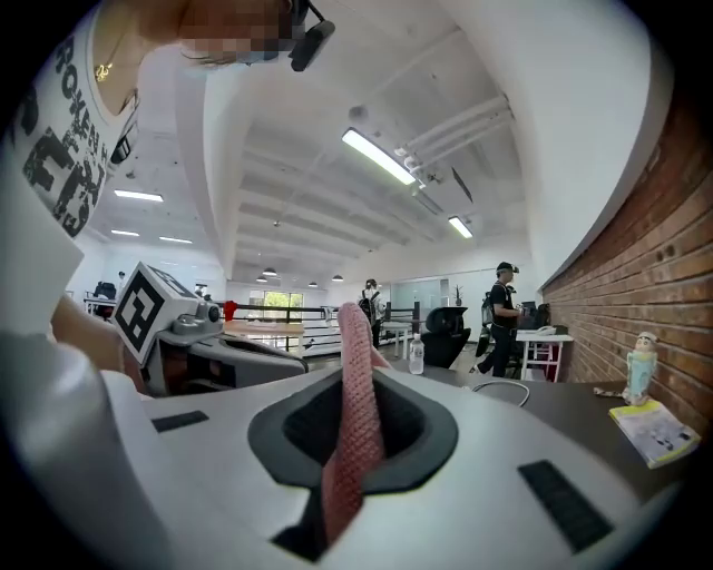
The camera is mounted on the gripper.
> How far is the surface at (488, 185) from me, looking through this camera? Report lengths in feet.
7.9 ft.
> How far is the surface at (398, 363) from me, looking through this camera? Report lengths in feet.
3.1 ft.
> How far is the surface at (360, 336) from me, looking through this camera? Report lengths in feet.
0.3 ft.
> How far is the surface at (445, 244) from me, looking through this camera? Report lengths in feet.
17.4 ft.
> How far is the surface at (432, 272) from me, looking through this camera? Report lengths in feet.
17.8 ft.
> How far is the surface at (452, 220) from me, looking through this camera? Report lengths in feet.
11.1 ft.
